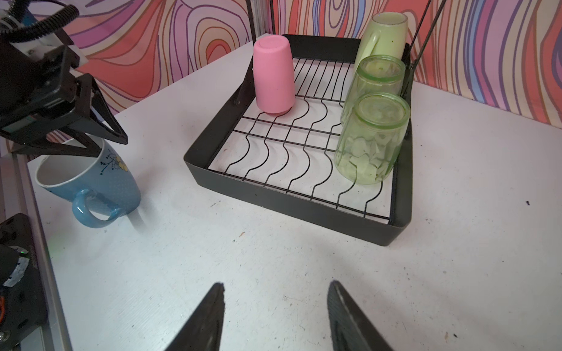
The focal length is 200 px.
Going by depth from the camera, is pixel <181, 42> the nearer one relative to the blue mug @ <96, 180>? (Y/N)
N
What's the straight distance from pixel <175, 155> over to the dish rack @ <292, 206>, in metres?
roughly 0.264 metres
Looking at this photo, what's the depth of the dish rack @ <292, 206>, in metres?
roughly 0.251 metres
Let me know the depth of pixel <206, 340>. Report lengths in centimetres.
roughly 6.9 centimetres
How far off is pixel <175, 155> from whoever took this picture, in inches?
roughly 15.1 inches
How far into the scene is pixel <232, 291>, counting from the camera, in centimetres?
roughly 24.6 centimetres
